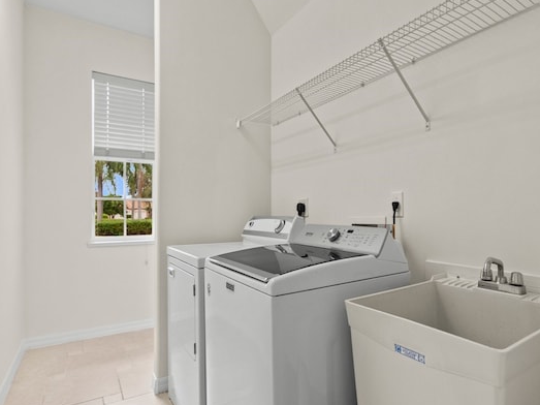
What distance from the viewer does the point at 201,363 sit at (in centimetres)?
169

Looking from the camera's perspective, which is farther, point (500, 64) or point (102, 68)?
point (102, 68)

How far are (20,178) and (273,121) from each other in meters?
2.13

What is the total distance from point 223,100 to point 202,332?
5.40 feet

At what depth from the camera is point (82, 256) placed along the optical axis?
332 cm

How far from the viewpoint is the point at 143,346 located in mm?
3094

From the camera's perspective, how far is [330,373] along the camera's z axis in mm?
1237

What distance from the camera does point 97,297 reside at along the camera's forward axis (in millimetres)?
3373

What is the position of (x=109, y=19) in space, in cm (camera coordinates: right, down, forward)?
(-150, -172, 327)

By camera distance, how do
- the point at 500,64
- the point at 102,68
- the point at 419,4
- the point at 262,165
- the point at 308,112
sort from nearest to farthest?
the point at 500,64, the point at 419,4, the point at 308,112, the point at 262,165, the point at 102,68

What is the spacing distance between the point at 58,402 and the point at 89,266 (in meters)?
1.34

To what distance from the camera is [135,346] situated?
10.2ft

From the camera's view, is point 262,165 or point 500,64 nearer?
point 500,64

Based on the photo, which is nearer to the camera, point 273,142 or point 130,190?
point 273,142

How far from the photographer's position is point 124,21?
10.8ft

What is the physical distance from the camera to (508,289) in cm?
110

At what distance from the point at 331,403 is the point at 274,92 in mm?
2189

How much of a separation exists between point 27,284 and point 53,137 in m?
1.30

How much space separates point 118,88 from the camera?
3543 millimetres

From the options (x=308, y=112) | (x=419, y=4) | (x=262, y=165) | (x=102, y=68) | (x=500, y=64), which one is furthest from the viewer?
(x=102, y=68)

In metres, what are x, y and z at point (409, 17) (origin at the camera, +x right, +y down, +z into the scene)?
(0.66, -0.88, 1.56)

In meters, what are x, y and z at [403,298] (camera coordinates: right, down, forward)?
(0.50, 0.36, 1.24)

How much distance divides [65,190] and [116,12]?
168cm
